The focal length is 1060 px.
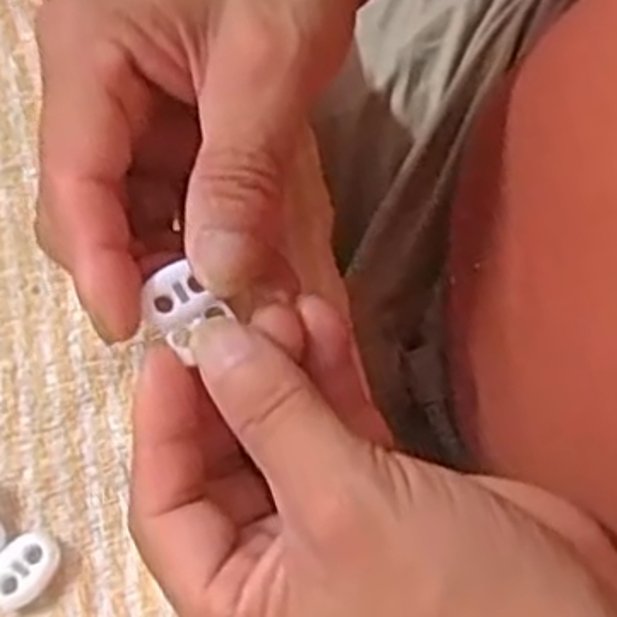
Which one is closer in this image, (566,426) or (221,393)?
(221,393)

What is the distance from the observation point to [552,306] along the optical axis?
296mm

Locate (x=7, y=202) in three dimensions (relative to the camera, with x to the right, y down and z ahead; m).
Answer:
(-0.097, -0.034, 0.351)

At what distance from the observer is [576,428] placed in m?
0.29

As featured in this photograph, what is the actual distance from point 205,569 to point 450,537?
65 mm

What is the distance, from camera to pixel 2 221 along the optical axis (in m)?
0.35

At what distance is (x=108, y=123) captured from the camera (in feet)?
0.89

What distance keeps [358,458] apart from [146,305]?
0.07m

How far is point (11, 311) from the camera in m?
0.34

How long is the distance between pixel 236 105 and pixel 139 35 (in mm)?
30

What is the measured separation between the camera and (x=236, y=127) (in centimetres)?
27.5

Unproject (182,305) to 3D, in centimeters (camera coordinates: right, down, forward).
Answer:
(-3.3, -0.1, 27.7)

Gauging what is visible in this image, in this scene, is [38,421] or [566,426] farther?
[38,421]

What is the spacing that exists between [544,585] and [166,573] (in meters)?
0.09

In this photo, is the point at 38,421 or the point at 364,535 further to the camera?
the point at 38,421

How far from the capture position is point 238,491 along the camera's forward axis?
11.41 inches

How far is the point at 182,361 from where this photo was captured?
10.79 inches

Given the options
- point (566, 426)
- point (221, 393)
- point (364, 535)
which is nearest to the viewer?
point (364, 535)

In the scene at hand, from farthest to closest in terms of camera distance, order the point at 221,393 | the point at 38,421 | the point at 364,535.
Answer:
the point at 38,421 > the point at 221,393 > the point at 364,535

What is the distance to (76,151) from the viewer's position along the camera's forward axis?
26.8 centimetres

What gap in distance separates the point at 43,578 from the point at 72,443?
4.0 cm

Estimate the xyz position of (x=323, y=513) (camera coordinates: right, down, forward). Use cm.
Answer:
(0.4, 4.6, 23.7)

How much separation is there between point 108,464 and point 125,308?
0.07 metres
